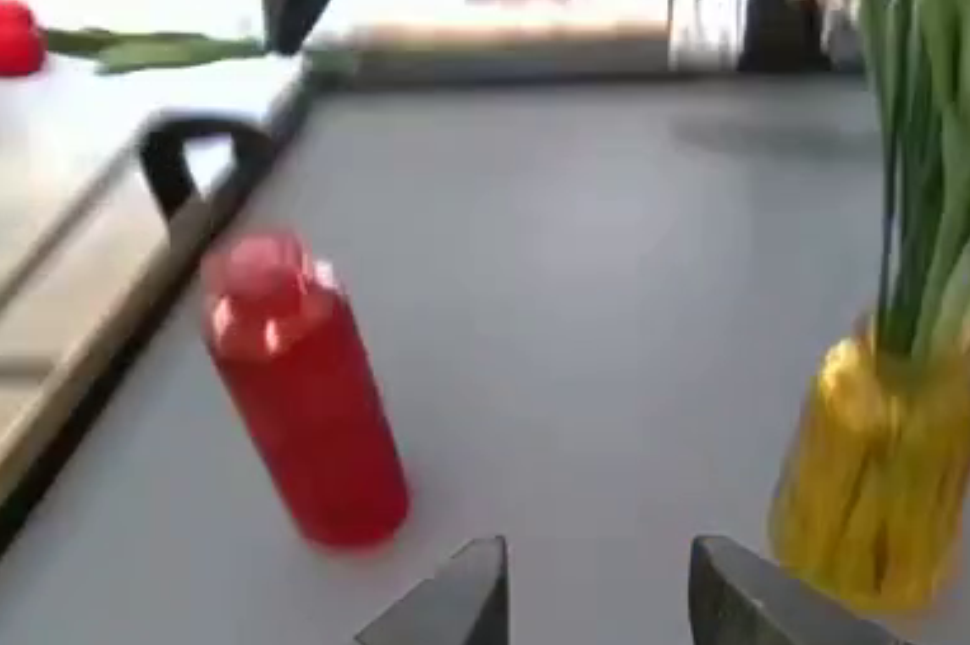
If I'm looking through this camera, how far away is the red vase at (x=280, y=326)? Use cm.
28 centimetres
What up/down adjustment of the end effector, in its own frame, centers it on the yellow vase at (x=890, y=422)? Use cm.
down by 3 centimetres
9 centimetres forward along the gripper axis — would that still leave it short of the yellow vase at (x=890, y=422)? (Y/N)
Y
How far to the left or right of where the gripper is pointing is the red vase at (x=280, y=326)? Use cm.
left by 9 centimetres
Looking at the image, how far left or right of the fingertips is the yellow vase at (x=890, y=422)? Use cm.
right by 10 centimetres
